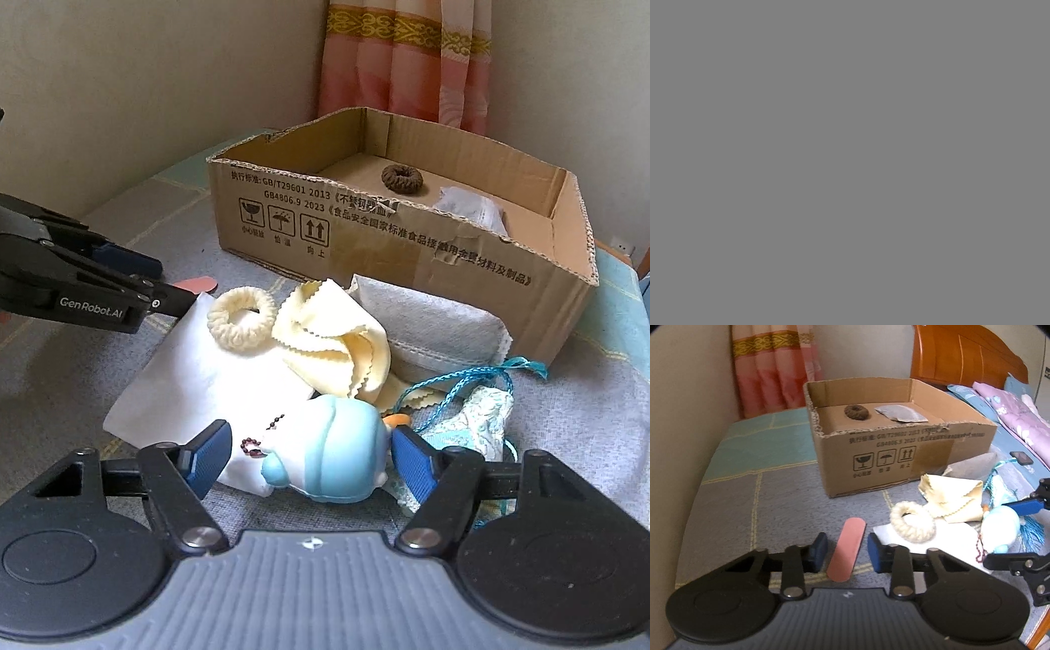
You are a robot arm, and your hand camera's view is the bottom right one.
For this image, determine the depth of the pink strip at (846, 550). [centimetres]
I'd estimate 16.2 cm.
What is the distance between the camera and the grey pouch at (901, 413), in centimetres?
I'd estimate 28.6 cm.
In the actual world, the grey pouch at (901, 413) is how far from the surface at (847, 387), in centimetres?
That's roughly 13.6 cm.
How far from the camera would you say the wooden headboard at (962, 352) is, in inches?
Looks like 31.2 in.
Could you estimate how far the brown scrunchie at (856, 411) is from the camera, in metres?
About 0.303 m.
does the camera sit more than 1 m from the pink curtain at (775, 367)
No
